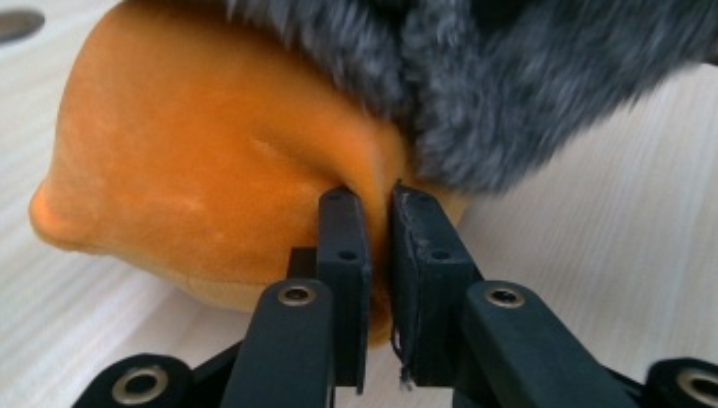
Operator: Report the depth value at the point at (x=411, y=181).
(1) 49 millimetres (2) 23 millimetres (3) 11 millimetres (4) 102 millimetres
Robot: (4)
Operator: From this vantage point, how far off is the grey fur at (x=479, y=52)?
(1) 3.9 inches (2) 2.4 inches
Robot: (1)
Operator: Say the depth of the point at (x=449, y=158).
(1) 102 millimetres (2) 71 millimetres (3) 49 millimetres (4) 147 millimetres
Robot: (1)
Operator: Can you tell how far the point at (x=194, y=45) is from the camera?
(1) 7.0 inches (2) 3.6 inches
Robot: (2)
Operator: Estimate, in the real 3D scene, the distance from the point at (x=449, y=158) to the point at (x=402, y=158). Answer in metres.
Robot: 0.012 metres.
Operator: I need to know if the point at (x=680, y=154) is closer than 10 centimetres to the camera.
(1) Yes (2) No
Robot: (2)
